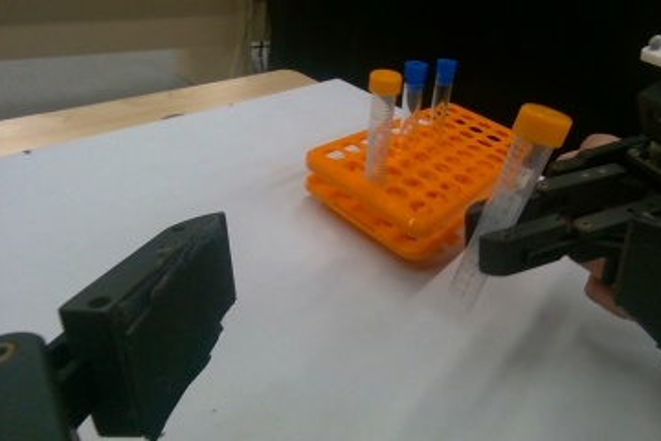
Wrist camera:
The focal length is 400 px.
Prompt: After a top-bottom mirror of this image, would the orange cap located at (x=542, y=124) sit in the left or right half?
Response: Right.

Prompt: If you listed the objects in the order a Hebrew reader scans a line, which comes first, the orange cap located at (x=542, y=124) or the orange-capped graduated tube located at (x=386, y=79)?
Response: The orange cap.

